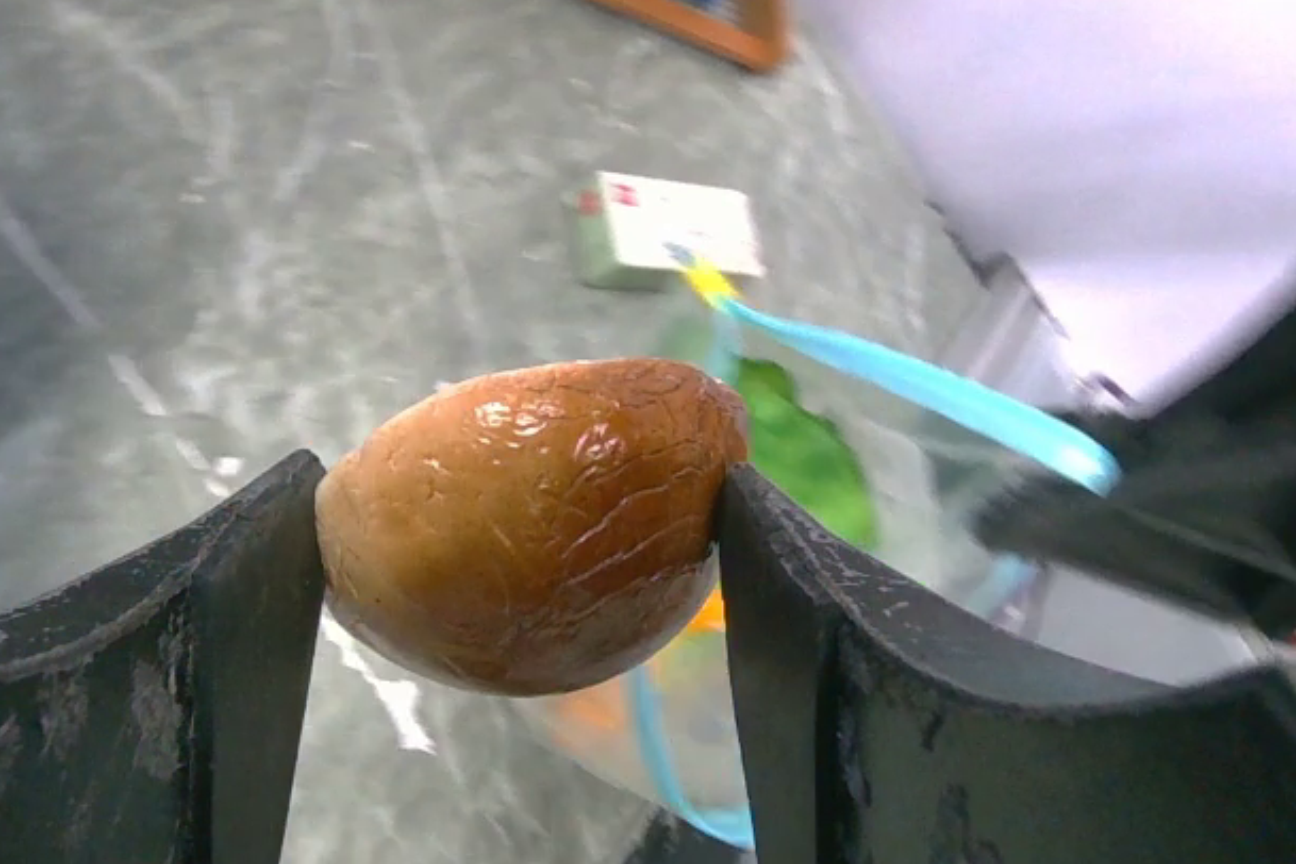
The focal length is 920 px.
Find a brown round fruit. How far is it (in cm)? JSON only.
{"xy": [528, 530], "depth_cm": 12.0}
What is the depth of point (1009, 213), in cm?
78.9
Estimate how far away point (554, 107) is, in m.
0.550
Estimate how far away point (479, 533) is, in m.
0.120
